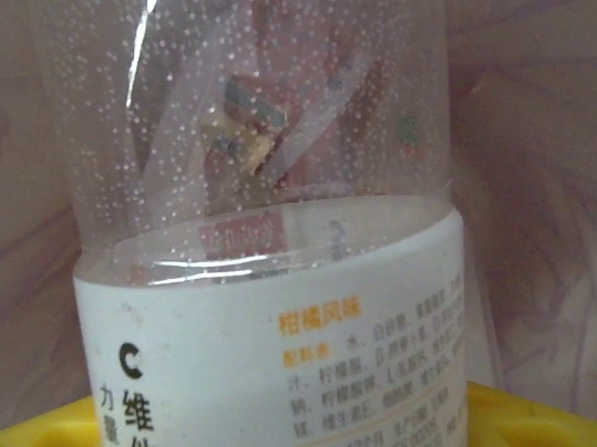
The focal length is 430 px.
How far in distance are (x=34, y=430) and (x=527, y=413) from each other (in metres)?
0.076

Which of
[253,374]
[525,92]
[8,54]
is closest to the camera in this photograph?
[253,374]

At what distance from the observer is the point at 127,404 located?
0.048 meters

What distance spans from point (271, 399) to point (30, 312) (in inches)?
5.90

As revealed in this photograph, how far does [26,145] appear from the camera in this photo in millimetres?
153

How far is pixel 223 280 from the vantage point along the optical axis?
46 mm

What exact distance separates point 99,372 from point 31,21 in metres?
0.131

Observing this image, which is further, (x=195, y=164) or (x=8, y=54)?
(x=8, y=54)

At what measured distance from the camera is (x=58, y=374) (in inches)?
6.61

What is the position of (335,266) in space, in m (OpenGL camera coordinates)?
(0.004, -0.005, -0.046)

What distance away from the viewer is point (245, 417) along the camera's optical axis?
4.4 centimetres

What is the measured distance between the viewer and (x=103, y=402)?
0.169 ft

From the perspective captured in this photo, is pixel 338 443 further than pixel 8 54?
No

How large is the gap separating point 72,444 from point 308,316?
0.159ft

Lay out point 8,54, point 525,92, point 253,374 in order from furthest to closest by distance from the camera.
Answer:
point 525,92 → point 8,54 → point 253,374

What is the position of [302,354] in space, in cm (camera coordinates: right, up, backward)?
(0.0, -1.4, -4.4)

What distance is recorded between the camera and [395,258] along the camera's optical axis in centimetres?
4.9

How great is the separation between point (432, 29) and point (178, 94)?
13.4 cm

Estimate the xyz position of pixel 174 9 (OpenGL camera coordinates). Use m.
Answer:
(-0.018, 0.030, -0.062)

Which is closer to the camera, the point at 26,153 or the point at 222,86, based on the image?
the point at 222,86

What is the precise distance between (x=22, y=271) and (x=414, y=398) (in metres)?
0.155

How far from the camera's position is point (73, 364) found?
17.4cm

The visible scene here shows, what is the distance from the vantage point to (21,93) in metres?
0.147
